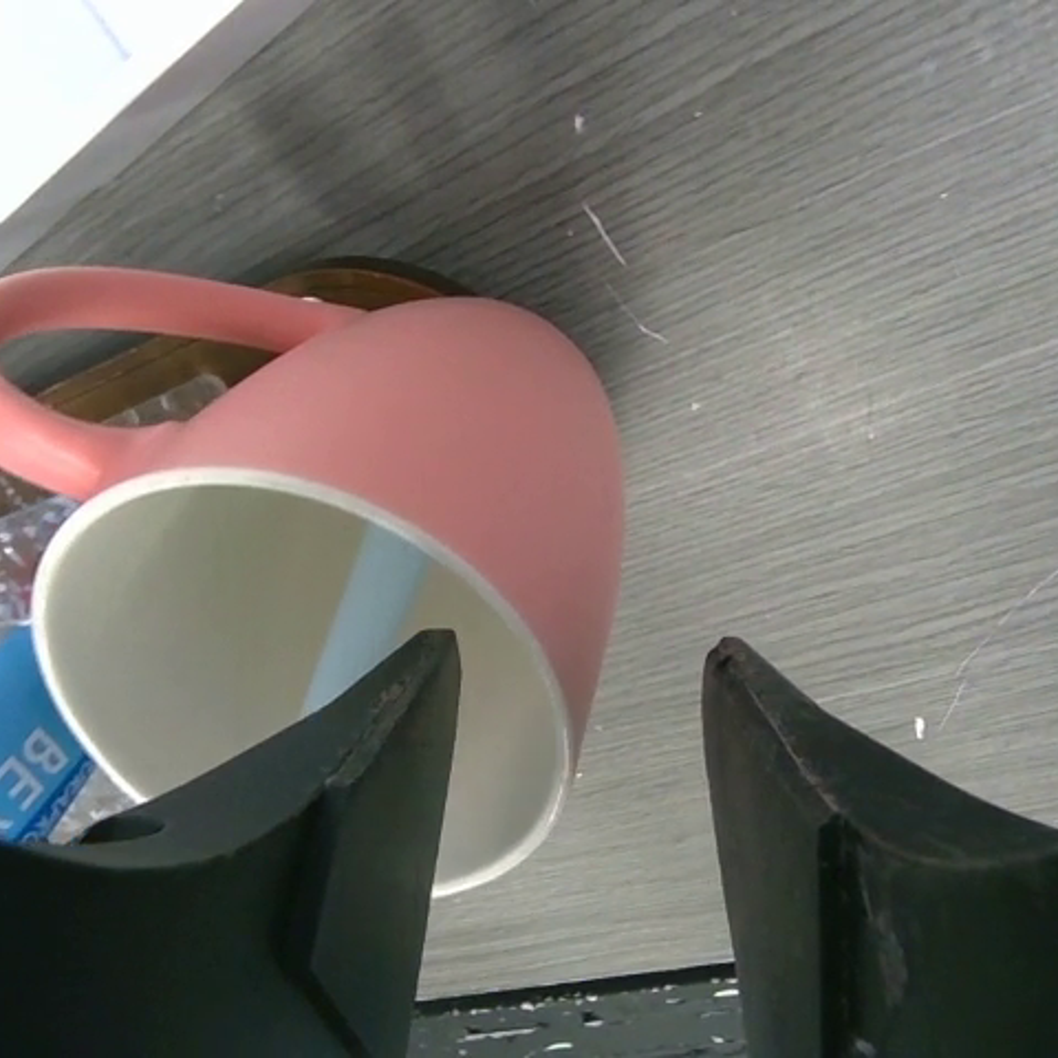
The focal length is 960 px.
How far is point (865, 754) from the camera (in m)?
0.095
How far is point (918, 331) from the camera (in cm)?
22.3
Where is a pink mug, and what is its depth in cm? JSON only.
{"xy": [380, 501], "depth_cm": 11.6}
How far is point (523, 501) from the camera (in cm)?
13.4
